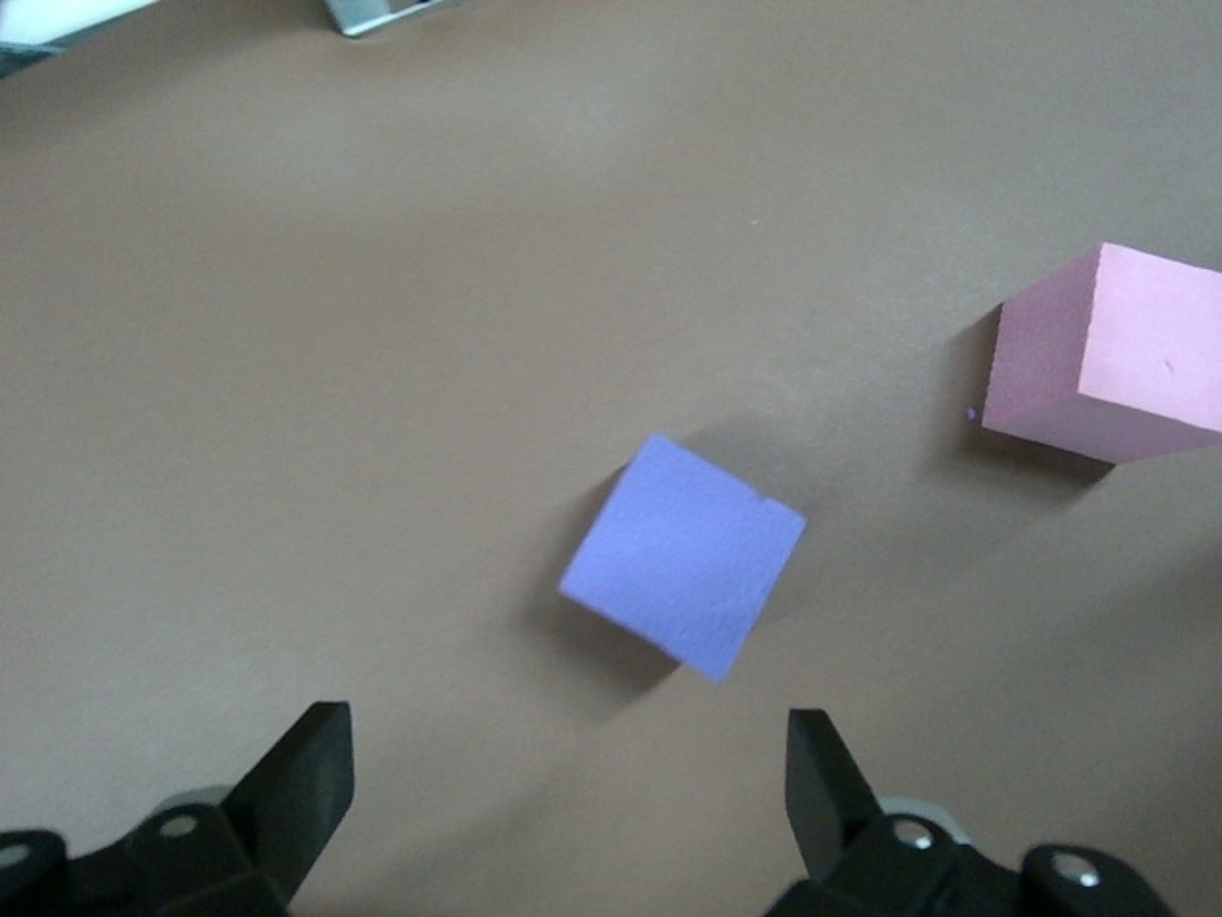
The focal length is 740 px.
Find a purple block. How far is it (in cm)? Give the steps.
Position in the image: (680, 558)
Opposite edges: (601, 508), (764, 601)
Size in the image = √((764 - 601)² + (601 - 508)²) = 188 px
Real size ≈ 6.0 cm
Depth = focal length × real size / size in the image = 740 × 6.0 / 188 = 23.6 cm
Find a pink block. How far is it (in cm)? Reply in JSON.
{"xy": [1110, 348], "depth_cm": 25.9}
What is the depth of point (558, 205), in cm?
31.4
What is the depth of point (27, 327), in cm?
29.0
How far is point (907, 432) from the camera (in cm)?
31.0
